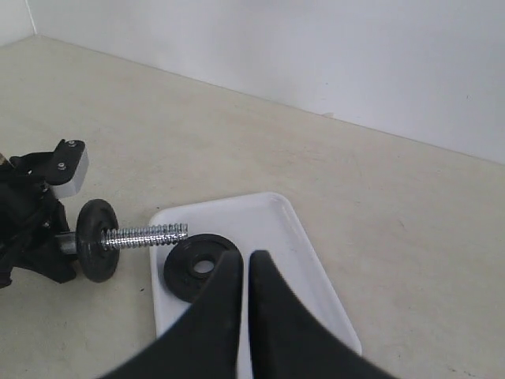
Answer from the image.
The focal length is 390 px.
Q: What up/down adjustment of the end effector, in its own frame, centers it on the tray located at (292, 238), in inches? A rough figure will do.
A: Go 7 inches down.
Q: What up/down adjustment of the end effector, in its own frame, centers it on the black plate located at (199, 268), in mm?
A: The gripper should go 198 millimetres down.
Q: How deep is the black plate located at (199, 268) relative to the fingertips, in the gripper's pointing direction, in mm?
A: Approx. 298 millimetres.
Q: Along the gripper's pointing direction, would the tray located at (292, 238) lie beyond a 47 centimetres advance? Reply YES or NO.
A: NO
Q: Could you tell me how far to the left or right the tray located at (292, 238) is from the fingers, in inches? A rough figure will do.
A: Something like 2 inches right.
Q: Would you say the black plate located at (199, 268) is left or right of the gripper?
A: For the black plate located at (199, 268), it's left.
